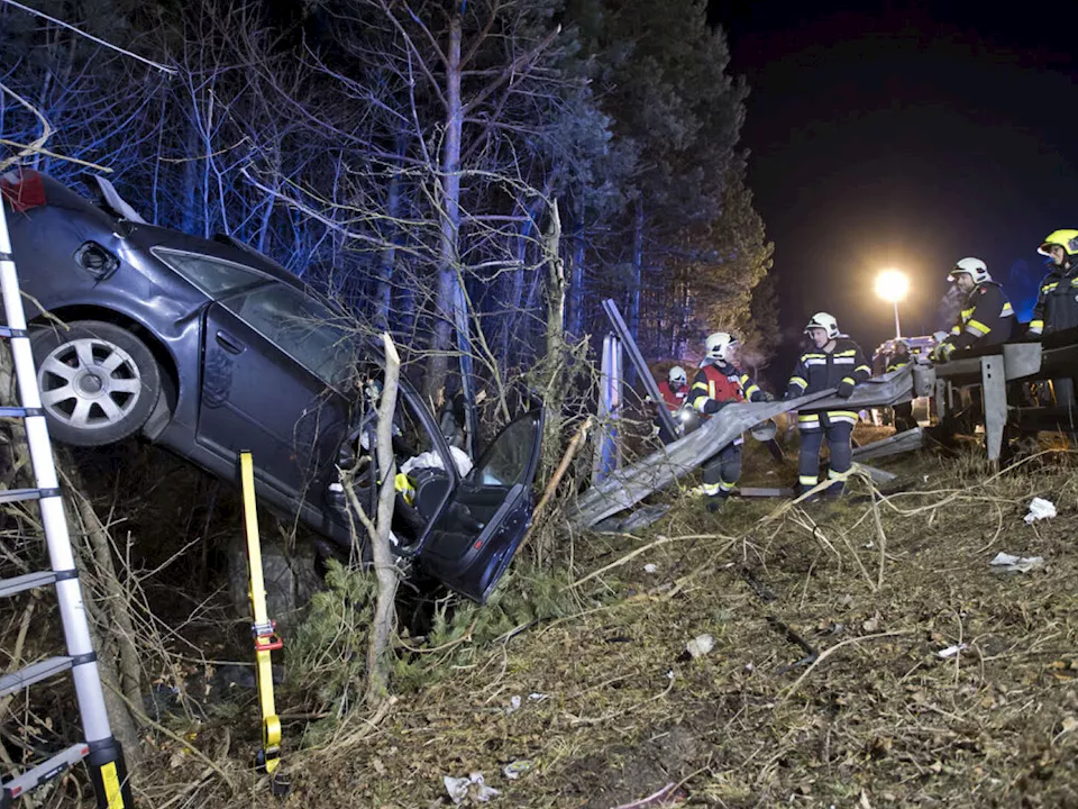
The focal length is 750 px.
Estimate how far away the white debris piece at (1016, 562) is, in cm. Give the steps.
Edges: (991, 560), (1040, 566)
Actual size ≈ 23.4 cm
Size in pixels = √((1040 - 991)² + (566 - 560)²) = 49 px
Depth = focal length × actual size / size in pixels = 750 × 23.4 / 49 = 358.2 cm
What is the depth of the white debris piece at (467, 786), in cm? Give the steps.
Edges: (448, 796), (498, 790)
Actual size ≈ 19.5 cm
Size in pixels = √((498 - 448)² + (796 - 790)²) = 50 px
Depth = focal length × actual size / size in pixels = 750 × 19.5 / 50 = 292.5 cm
